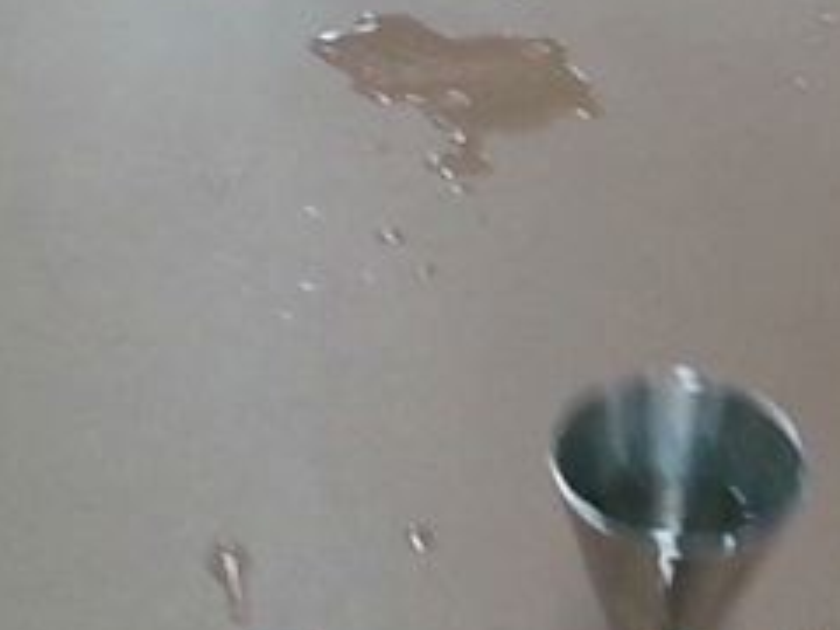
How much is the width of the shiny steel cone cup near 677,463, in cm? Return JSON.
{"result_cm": 4}
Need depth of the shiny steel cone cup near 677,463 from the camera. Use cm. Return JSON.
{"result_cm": 27}
